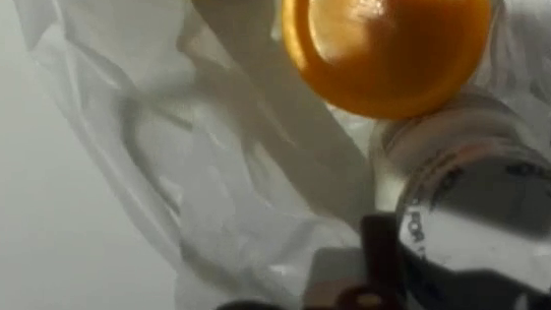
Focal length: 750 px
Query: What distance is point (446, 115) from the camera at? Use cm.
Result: 18.0
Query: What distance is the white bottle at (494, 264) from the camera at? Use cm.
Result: 14.9
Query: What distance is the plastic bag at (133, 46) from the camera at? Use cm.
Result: 18.2
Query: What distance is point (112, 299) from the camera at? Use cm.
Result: 28.4
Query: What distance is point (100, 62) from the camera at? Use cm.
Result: 18.8
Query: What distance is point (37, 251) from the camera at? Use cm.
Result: 28.2
